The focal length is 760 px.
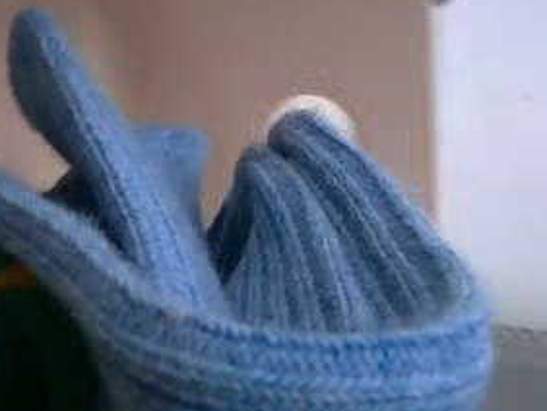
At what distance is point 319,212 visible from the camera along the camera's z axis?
3.04 inches

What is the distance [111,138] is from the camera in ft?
0.238

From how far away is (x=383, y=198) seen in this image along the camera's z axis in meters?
0.077

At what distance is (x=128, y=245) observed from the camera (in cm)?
6.2

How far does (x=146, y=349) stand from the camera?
0.169ft

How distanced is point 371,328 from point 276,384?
12mm

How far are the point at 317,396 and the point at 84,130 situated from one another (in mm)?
36

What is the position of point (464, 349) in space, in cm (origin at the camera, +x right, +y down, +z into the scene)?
(1.4, 1.1, 5.6)

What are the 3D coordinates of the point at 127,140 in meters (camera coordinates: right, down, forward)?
(-0.014, -0.006, 0.074)

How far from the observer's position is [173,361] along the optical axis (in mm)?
51

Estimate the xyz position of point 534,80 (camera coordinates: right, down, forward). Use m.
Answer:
(0.190, -0.090, 0.605)

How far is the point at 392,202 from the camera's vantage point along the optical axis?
76 mm

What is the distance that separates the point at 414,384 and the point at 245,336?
1.2 centimetres

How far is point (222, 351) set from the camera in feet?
0.168

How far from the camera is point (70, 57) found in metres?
0.081
